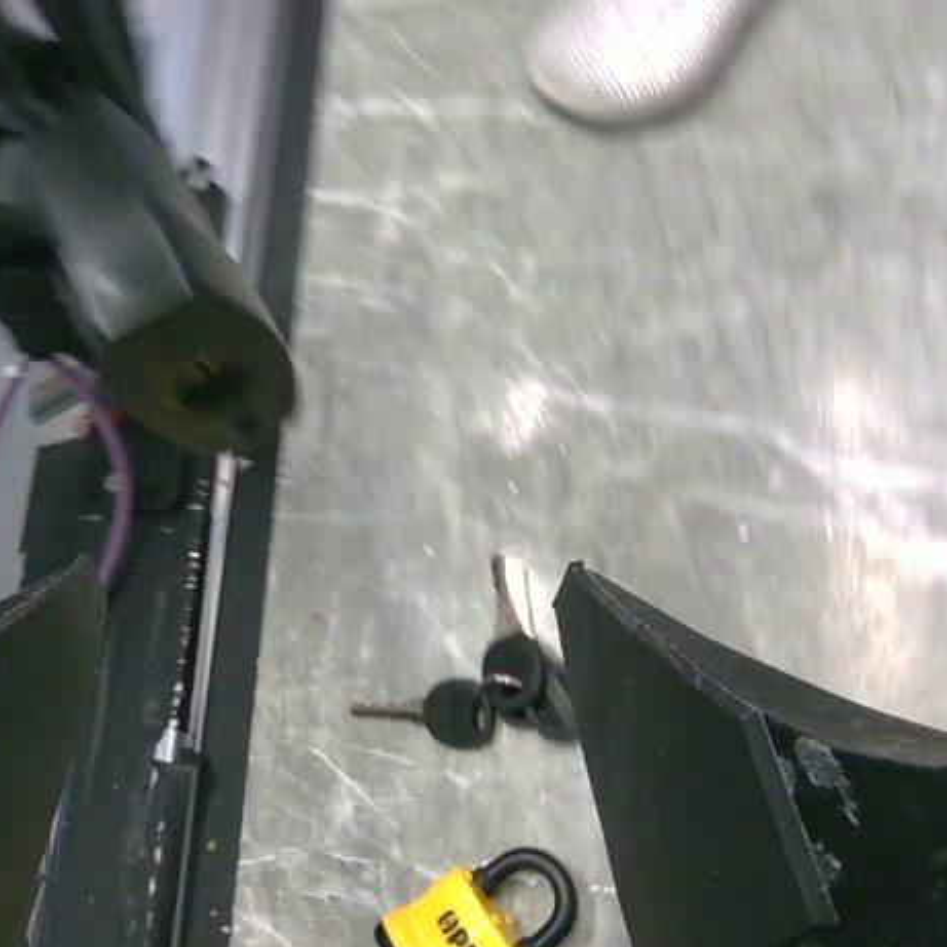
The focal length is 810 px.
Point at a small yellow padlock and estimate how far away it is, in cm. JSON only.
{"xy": [479, 927], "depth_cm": 26.8}
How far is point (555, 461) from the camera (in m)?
0.334
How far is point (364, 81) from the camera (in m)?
0.456
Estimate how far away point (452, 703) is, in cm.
31.6
